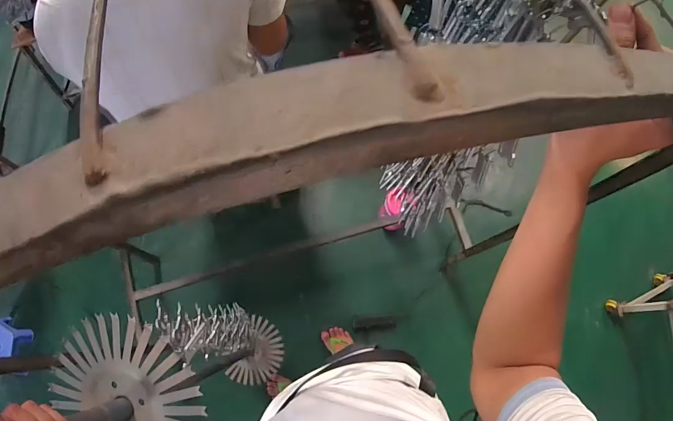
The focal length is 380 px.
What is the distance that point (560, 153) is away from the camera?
249 mm

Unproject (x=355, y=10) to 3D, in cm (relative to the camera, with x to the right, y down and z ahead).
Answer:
(6.6, -80.8, 137.6)

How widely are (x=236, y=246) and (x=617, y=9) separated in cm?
153.5

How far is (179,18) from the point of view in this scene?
500 millimetres

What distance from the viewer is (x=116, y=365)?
1.113 ft

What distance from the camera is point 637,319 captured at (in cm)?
149.9

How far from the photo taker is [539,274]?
0.939 feet

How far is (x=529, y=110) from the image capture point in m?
0.117

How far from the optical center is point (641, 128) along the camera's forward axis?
7.57 inches

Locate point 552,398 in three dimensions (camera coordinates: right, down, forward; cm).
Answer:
(17.5, 14.8, 24.4)

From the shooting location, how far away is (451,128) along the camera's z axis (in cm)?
11.6

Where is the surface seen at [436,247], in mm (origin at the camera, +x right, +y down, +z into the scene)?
(431, 154, 1598)

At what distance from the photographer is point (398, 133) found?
0.110 m
